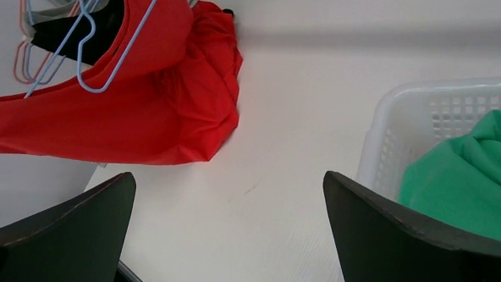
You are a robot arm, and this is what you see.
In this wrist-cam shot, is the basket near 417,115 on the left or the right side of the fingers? right
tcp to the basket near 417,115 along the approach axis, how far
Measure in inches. roughly 7.0 in
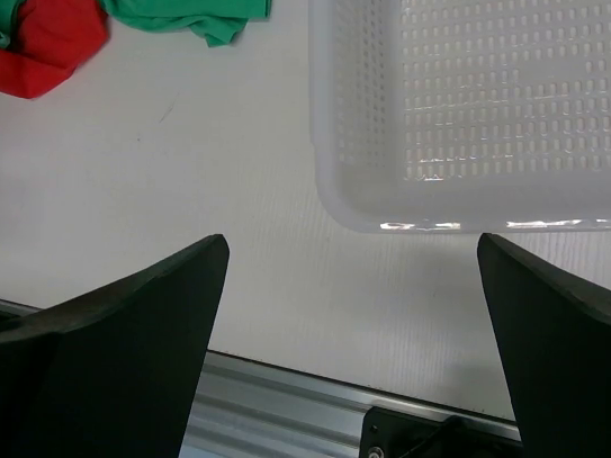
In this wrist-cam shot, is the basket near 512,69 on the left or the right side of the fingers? right
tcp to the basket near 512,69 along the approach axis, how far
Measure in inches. roughly 9.4 in
